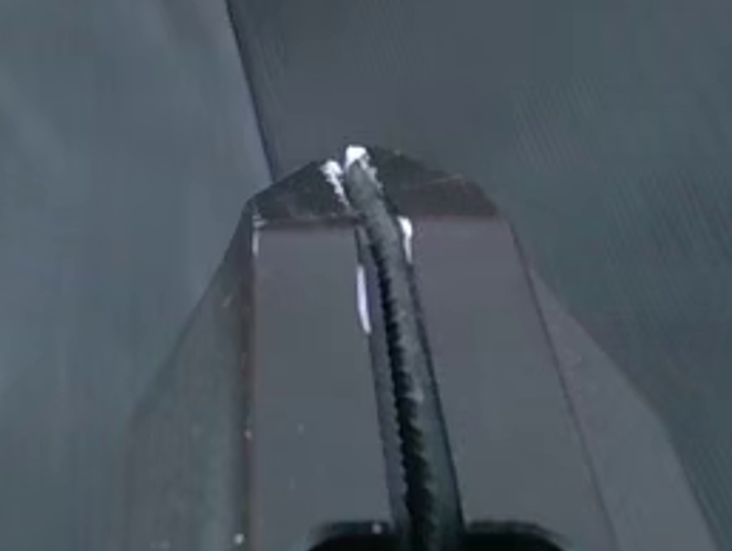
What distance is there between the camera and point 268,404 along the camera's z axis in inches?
2.52

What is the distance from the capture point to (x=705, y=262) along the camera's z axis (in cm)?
11.4

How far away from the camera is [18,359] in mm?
106

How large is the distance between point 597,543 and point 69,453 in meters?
0.056

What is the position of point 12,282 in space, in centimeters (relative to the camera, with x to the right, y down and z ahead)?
(-3.5, 0.1, 11.1)

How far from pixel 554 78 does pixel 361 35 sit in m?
0.023

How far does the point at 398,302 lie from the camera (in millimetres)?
72

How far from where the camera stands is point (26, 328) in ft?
0.355

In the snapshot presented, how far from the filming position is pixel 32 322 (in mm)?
108

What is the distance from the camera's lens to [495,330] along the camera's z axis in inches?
2.76

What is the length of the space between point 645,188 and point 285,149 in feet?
0.123

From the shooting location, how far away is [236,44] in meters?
0.130

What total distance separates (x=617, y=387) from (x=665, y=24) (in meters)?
0.073

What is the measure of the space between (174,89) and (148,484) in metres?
0.071

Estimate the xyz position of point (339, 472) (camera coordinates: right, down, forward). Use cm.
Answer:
(-0.2, 1.0, 6.1)

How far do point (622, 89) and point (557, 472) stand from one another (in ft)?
0.233

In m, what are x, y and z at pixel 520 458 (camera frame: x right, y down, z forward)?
(0.008, 0.009, 0.063)

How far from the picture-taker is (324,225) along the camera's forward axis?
79 mm
